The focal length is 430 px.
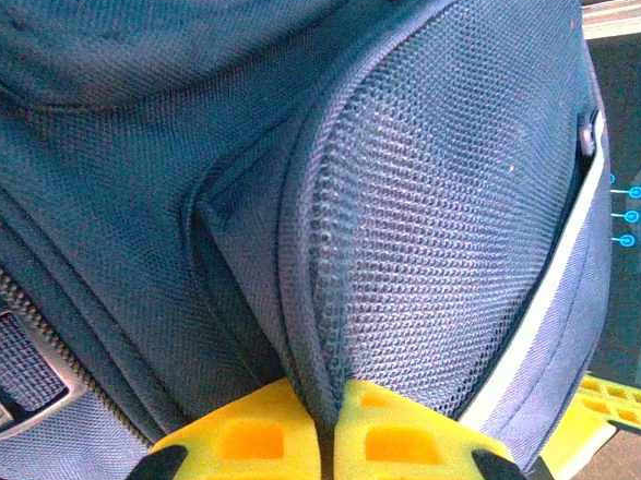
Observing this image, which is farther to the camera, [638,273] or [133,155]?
[638,273]

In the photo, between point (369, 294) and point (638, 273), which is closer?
point (369, 294)

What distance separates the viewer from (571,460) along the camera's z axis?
177mm

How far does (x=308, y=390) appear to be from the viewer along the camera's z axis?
0.08 m

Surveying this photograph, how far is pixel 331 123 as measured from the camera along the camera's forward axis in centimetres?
7.5

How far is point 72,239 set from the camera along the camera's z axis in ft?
0.29

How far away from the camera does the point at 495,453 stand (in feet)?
0.20

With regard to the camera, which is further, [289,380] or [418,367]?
[418,367]

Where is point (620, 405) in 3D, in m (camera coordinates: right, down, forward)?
(0.134, 0.074, 0.186)

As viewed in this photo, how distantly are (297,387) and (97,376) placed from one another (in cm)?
5.2

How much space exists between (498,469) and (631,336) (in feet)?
2.34

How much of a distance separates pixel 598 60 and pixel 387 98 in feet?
2.58

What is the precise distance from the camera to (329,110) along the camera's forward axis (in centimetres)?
7.6

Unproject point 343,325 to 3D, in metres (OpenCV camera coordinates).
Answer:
(0.004, 0.016, 0.080)

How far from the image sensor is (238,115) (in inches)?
4.00

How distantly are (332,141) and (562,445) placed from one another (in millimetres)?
181

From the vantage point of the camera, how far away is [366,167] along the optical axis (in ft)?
0.27
